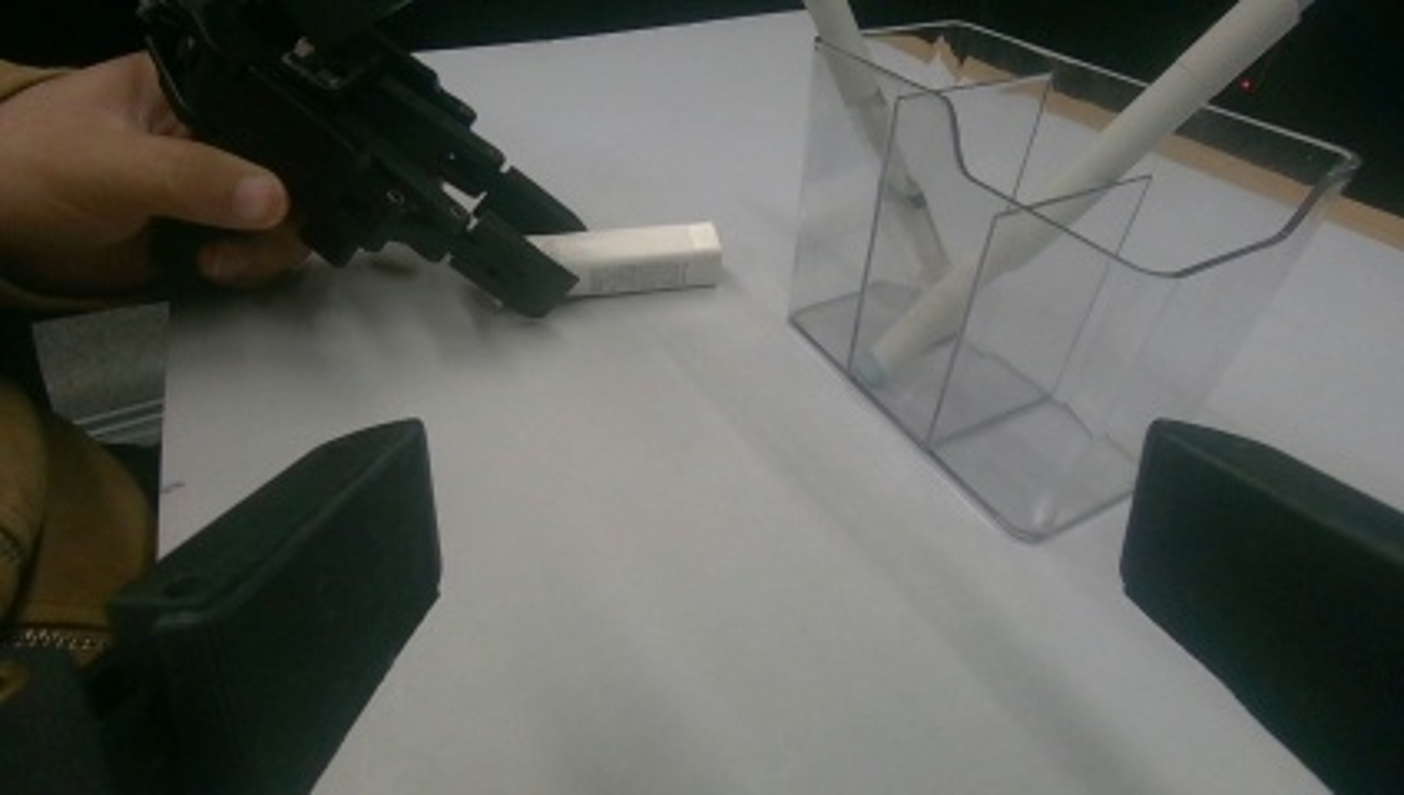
<question>What's the minimum gripper opening that fits around the organizer at (1124, 273) (centimeters)?</question>
<answer>12.7 centimeters</answer>
<question>Give me the direct distance from the small white tube at (647, 256) to the pale slim stick at (1226, 57). Report lengths in centimeters.</question>
<answer>18.5 centimeters</answer>
<question>Report the depth value at the pale slim stick at (1226, 57). Report lengths in centimeters.</question>
<answer>16.5 centimeters</answer>
<question>What depth would a depth sensor at the camera report for the organizer at (1124, 273) (centimeters)?</question>
<answer>14.7 centimeters</answer>
